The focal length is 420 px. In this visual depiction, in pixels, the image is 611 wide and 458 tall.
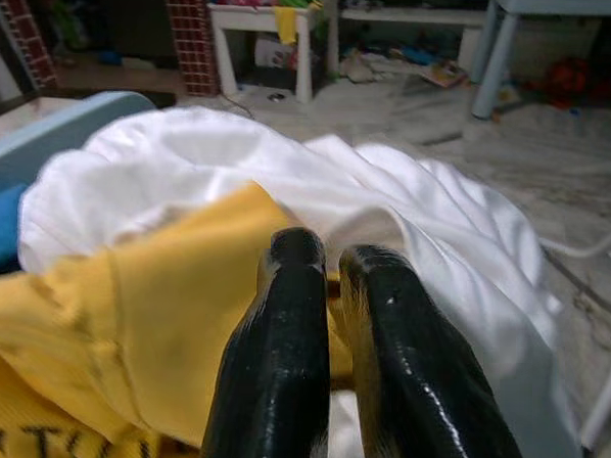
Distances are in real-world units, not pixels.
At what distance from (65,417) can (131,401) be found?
3.0 centimetres

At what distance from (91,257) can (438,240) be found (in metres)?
0.119

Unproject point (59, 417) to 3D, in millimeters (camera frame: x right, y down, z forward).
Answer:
(-81, 62, 137)

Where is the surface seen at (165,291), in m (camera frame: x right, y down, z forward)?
(-0.044, 0.020, 0.131)

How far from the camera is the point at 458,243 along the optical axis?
0.159m

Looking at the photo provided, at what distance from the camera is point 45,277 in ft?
0.435

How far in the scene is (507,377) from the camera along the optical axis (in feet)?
0.444

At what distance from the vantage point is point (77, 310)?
0.397 feet

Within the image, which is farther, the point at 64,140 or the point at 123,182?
the point at 64,140

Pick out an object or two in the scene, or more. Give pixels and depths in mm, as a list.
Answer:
- yellow garment (110,335): 121 mm

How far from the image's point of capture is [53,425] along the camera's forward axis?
13.5 cm

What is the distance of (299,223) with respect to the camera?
17.8 cm

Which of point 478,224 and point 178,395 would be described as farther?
point 478,224

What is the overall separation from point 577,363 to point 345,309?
37.36 inches

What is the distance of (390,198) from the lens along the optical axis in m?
0.185

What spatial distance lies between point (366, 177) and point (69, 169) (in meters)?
0.161

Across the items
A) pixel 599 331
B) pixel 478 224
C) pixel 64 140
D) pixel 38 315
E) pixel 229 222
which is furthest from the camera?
pixel 599 331

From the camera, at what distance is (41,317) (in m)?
0.123
